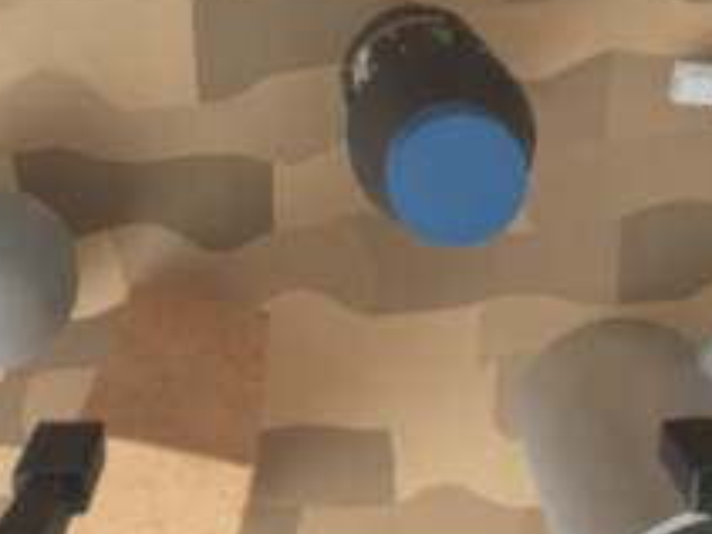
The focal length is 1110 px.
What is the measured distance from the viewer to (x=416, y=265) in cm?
36.7

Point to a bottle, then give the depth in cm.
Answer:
[436, 126], 23.8 cm

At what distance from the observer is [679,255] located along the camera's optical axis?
14.51 inches

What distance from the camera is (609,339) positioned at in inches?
14.26

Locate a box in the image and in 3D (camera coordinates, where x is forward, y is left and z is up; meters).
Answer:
(156,512), at (0.284, 0.051, -0.062)

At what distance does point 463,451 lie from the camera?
39.3 cm

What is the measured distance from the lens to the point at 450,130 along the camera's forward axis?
238 mm

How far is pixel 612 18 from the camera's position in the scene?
34.0 cm
